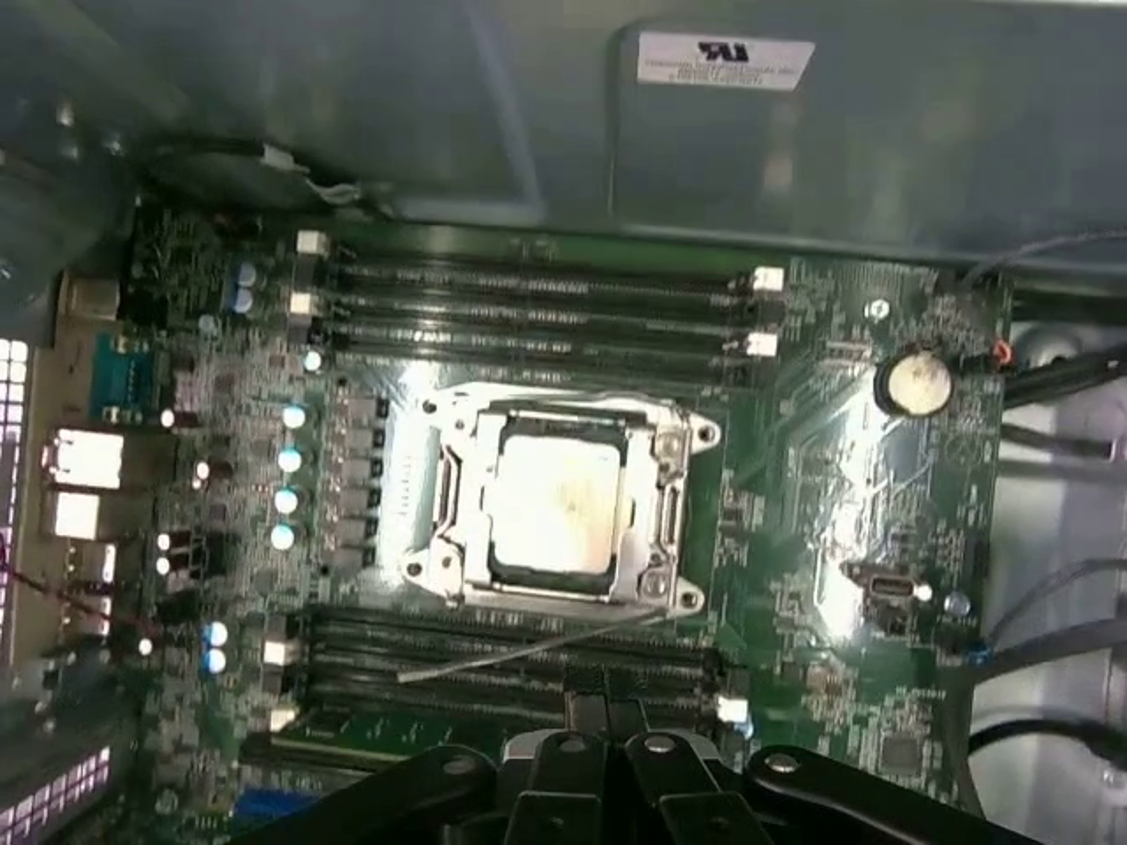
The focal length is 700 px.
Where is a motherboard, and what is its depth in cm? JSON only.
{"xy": [467, 444], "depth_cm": 24.0}
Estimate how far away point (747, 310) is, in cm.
22.8
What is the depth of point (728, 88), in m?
0.138
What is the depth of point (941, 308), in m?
0.233
